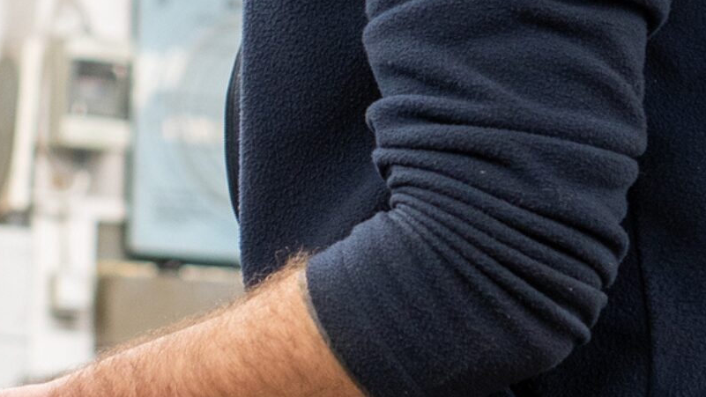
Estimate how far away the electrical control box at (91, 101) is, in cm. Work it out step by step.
Endpoints: (86, 37), (86, 151)
True size ≈ 22.1 cm
Size in pixels = 151 - 37 = 114 px
Focal length ≈ 2200 px
Distance from the camera = focal length * true size / size in pixels = 2200 * 22.1 / 114 = 426.5 cm
